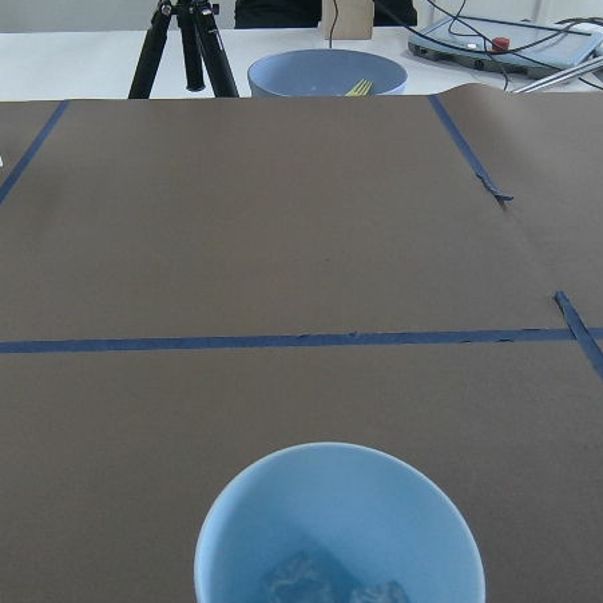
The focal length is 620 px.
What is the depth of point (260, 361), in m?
0.35
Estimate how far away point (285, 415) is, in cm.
32.0
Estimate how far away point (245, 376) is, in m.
0.34
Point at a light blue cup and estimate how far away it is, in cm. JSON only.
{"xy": [341, 503], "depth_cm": 20.5}
